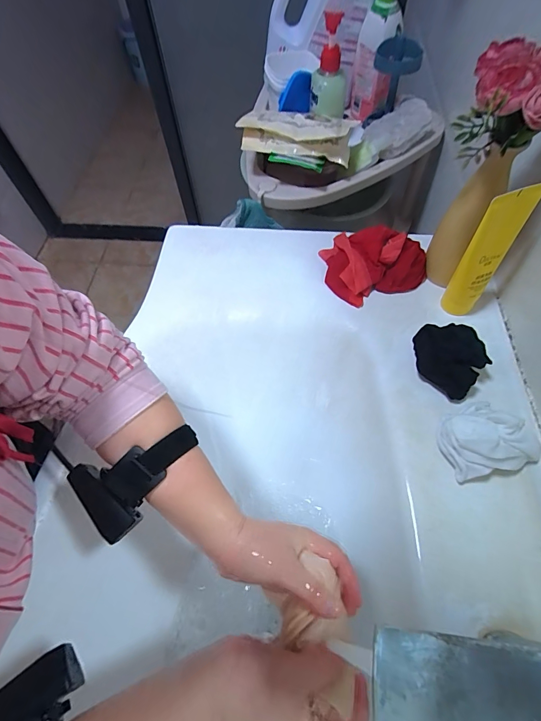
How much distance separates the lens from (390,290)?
0.471m

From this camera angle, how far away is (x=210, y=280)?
0.497m

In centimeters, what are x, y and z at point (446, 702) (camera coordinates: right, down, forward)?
(8.1, 15.7, 15.4)

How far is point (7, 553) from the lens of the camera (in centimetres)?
27.0

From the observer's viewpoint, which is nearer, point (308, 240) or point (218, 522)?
point (218, 522)

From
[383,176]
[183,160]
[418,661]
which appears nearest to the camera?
[418,661]

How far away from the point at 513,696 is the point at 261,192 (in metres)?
0.599

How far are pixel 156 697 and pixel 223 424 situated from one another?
0.904 feet

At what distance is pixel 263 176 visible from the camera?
0.610 meters

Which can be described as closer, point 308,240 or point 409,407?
point 409,407

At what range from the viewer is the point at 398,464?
0.374 meters

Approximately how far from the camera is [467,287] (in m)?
0.408

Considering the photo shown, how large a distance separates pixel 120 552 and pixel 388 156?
690 millimetres

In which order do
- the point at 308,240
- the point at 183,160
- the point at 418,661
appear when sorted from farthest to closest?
the point at 183,160 → the point at 308,240 → the point at 418,661

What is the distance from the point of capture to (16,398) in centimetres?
25.0

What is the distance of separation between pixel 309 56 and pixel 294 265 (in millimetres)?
447

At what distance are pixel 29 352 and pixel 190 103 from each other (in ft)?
4.739

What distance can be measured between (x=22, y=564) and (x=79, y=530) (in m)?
0.086

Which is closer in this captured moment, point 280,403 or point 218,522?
point 218,522

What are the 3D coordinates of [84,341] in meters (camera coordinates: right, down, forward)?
(-0.131, -0.013, 0.264)

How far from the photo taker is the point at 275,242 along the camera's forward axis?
534mm

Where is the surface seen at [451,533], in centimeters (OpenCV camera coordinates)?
(17.3, 16.6, 33.1)

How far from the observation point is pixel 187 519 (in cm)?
29.1
